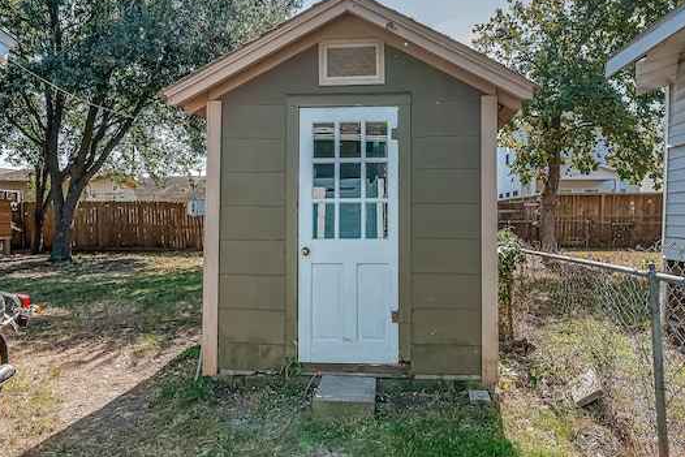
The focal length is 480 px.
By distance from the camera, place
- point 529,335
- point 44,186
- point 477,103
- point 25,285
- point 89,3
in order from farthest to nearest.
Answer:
1. point 44,186
2. point 89,3
3. point 25,285
4. point 529,335
5. point 477,103

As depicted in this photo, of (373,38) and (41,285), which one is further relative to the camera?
(41,285)

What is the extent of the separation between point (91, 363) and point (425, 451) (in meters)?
3.42

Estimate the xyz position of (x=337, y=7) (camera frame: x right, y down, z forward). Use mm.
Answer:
(-32, -1732, 3735)

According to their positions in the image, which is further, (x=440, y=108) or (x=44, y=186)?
(x=44, y=186)

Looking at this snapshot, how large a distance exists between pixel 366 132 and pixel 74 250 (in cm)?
1299

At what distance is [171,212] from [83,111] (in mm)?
3485

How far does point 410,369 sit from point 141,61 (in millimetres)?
9236

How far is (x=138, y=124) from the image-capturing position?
13.0 m

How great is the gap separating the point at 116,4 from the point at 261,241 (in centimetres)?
938

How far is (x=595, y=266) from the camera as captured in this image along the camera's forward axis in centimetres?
290

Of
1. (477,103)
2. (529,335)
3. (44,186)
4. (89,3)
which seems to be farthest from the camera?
(44,186)

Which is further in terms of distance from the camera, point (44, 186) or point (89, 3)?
point (44, 186)

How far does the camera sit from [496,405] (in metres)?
3.55

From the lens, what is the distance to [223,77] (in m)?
3.88

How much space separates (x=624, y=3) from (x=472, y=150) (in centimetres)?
824

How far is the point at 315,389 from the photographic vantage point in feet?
12.4

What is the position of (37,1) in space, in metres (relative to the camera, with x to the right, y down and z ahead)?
(-6.18, -4.60, 9.96)

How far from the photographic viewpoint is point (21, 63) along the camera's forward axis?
10063mm

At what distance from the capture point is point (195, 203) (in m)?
4.09

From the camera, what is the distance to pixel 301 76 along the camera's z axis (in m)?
3.95

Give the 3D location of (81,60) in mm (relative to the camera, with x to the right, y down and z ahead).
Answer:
(-5282, -3412, 9944)

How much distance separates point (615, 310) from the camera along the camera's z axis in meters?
4.39
